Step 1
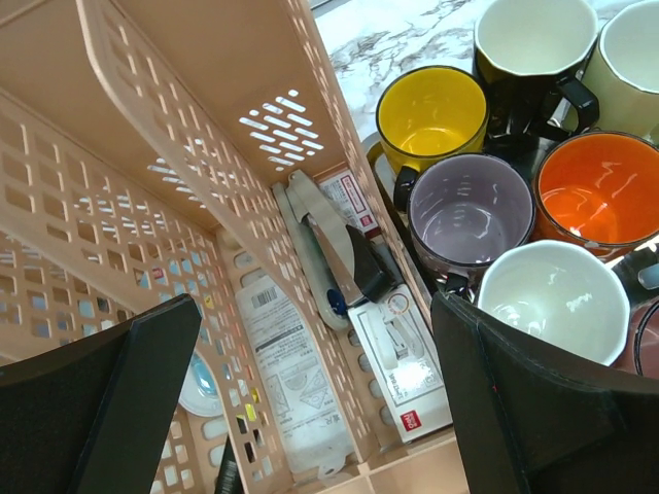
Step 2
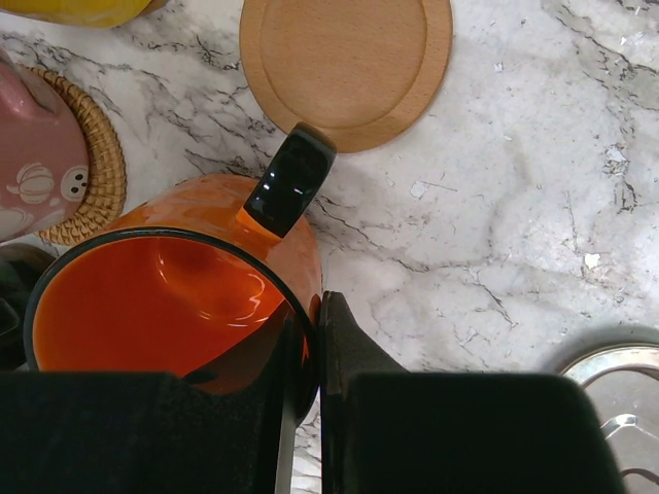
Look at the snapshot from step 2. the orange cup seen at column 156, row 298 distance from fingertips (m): 0.07
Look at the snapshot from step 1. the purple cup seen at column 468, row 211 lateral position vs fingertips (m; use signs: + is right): +0.13
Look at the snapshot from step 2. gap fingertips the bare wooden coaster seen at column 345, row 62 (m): 0.10
